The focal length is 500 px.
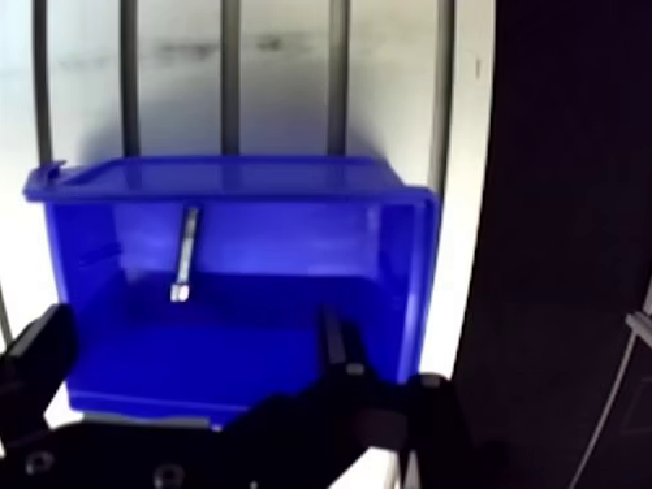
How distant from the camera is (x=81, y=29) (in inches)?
8.10

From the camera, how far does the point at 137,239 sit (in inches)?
9.57

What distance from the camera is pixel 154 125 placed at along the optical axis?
0.738ft

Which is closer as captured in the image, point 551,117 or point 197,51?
point 197,51

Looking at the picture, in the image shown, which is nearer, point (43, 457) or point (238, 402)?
point (43, 457)

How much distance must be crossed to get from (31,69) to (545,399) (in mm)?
1594

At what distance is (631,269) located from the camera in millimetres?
1276

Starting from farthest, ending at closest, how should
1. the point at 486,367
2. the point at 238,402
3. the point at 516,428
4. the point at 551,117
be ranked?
the point at 516,428 > the point at 486,367 > the point at 551,117 > the point at 238,402

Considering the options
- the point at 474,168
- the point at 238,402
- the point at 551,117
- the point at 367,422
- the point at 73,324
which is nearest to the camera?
the point at 367,422

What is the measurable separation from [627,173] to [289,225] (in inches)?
50.04

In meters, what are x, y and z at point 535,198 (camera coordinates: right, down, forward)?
(0.533, -0.118, 1.185)

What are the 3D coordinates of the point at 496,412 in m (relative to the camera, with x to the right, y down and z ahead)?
(0.540, 0.518, 1.431)

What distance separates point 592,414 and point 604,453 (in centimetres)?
25.1

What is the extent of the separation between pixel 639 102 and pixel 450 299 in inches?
47.94

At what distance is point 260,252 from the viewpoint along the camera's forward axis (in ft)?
0.810

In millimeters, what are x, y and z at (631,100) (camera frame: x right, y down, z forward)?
(817, -381, 1103)

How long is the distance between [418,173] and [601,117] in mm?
1145

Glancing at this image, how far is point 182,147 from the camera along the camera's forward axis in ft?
0.753

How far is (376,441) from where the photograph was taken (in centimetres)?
12.2

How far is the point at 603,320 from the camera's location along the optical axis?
1331mm

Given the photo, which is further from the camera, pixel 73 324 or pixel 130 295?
pixel 130 295

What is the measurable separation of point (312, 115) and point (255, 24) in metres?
0.051

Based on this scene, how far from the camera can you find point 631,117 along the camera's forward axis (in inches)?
44.04
